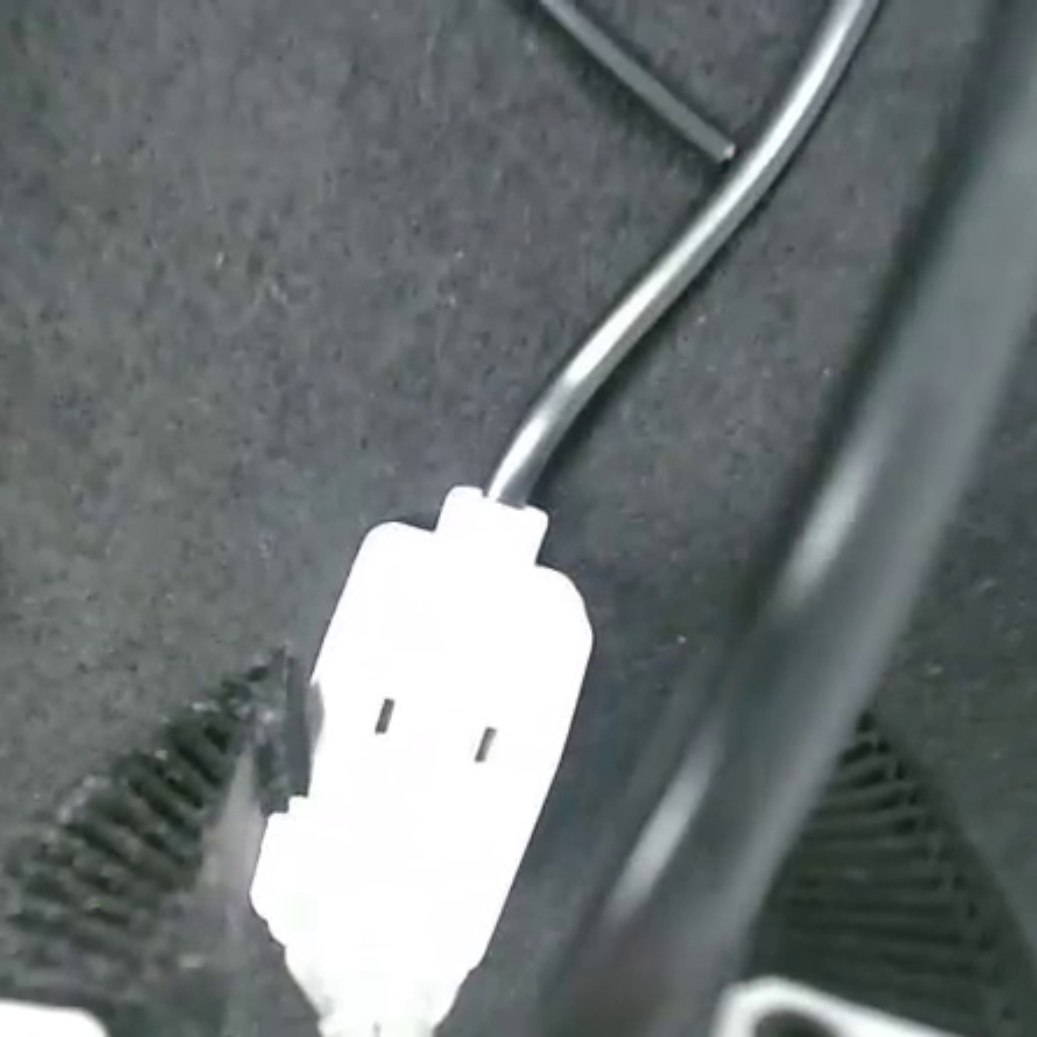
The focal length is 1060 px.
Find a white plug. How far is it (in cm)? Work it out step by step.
Pixel: (453, 653)
Opposite edges: (312, 776), (528, 840)
Span in pixels = √((528 - 312)² + (840 - 776)²) = 225 px
True span ≈ 2.6 cm
Distance from the camera = focal length · true span / span in pixels = 1060 · 2.6 / 225 = 12.2 cm
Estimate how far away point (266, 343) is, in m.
0.127
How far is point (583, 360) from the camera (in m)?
0.124
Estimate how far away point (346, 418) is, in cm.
12.9
